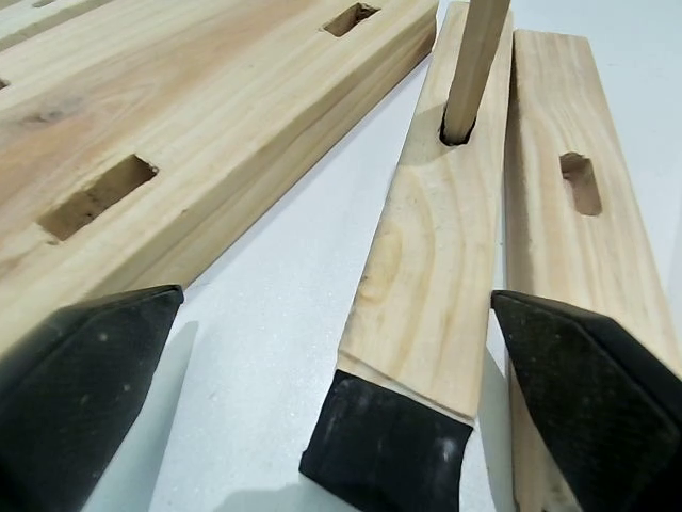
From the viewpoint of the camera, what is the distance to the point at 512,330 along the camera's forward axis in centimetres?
8.3

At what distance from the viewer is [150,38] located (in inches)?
5.99

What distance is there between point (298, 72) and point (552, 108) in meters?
0.110

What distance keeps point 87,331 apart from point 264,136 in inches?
3.33

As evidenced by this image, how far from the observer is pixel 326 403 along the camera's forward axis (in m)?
0.076

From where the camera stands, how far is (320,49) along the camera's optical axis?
0.485 ft

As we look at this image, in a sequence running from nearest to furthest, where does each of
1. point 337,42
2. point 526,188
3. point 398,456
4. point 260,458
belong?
1. point 398,456
2. point 260,458
3. point 526,188
4. point 337,42

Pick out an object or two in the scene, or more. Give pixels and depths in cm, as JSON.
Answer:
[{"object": "leg", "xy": [425, 267], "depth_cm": 9.4}]

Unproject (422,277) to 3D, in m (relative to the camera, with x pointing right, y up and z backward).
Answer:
(0.024, -0.001, -0.092)

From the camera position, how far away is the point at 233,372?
0.337 feet

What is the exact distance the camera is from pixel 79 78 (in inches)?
5.26

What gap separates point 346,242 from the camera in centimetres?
12.9

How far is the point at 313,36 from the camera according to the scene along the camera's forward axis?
0.506 ft

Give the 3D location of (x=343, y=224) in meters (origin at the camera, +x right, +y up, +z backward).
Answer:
(0.002, 0.020, -0.133)

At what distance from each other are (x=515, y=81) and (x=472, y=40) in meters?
0.083

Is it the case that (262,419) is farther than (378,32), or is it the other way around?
(378,32)

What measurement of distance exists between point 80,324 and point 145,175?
2.67 inches

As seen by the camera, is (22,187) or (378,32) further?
(378,32)
